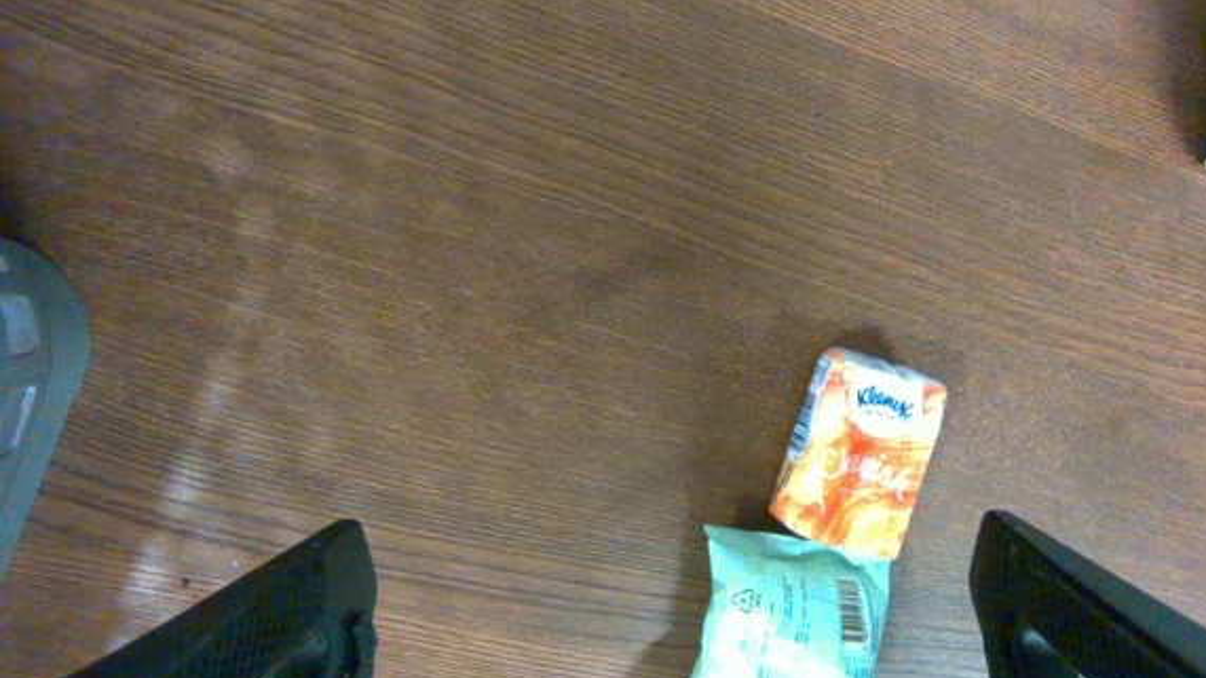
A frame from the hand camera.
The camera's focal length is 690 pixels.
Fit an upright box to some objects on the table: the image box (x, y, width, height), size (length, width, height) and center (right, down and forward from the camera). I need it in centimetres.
1. orange tissue packet: [771, 349, 175, 211], [7.7, 5.5, 3.0], [10.4, 4.6, 28.1] cm

